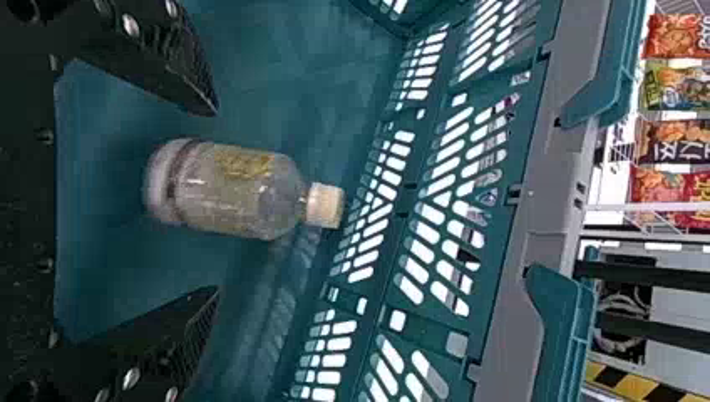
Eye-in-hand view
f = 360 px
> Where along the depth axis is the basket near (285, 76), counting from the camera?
35 cm
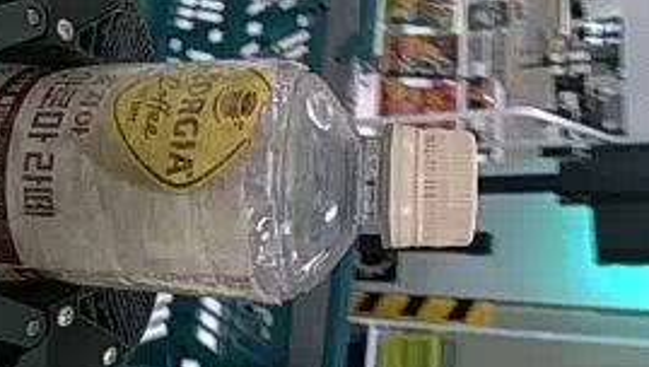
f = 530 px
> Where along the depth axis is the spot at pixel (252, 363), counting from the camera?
39 cm
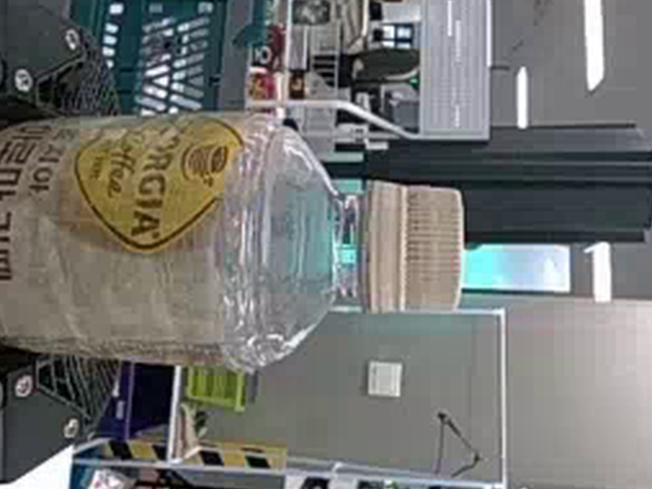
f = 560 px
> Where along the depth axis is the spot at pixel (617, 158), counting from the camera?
147 cm
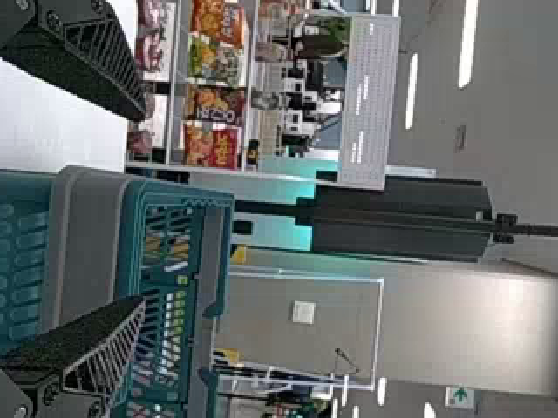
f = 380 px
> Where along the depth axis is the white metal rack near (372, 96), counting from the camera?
148 cm
